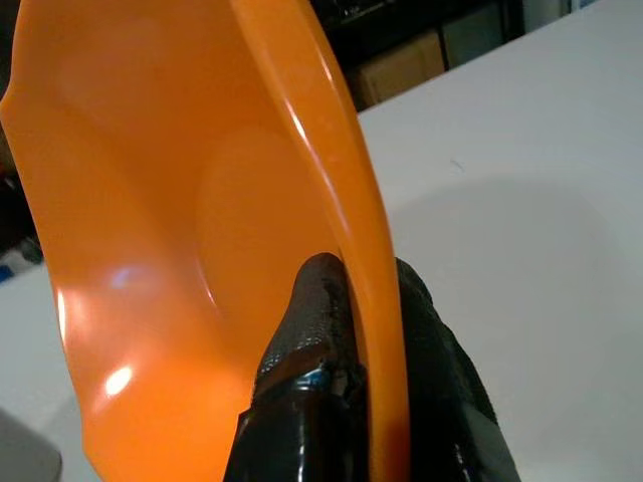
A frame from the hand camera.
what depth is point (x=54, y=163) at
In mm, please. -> Roughly 166 mm from the viewpoint.
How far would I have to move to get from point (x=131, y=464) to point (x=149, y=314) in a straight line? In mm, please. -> About 59 mm apart.
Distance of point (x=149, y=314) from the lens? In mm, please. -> 182 mm.
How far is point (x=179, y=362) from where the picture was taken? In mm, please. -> Looks like 179 mm.
